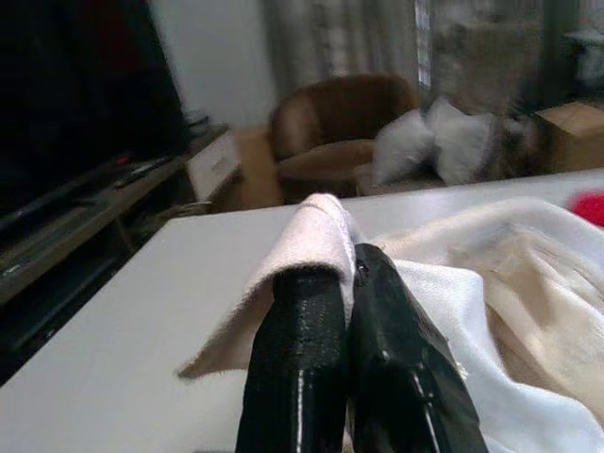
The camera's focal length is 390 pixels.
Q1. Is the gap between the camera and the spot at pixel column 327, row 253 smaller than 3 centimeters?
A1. No

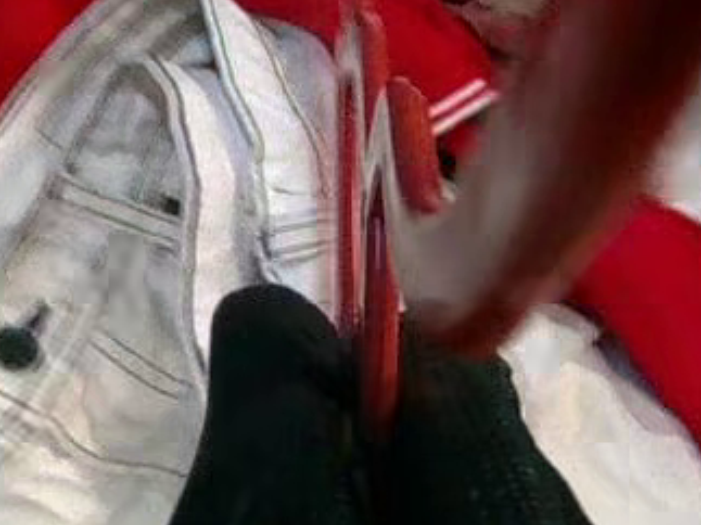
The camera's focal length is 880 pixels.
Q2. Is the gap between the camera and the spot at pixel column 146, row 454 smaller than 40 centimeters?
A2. Yes

